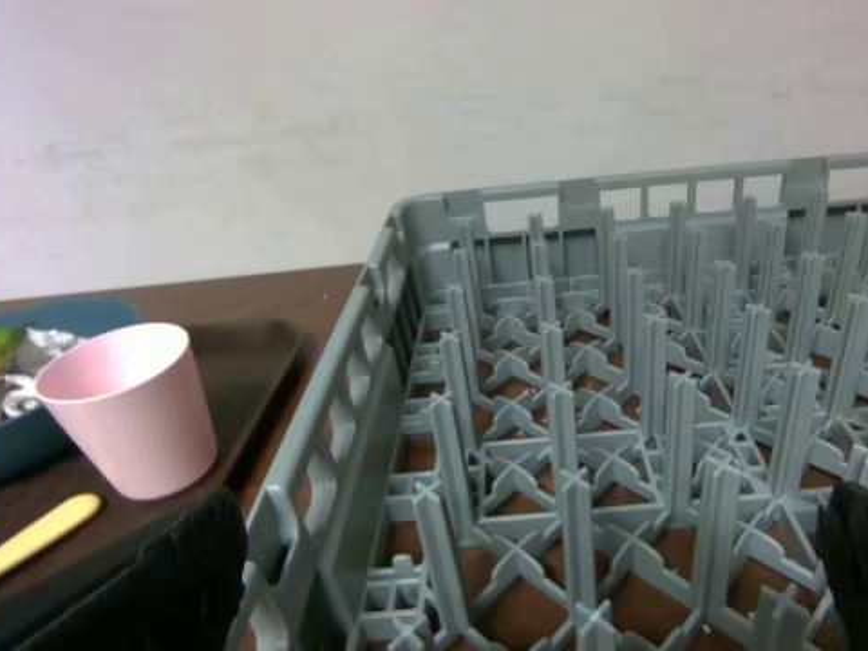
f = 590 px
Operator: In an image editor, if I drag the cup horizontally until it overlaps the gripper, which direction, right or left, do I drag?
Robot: Right.
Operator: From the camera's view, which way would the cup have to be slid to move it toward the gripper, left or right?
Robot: Right.
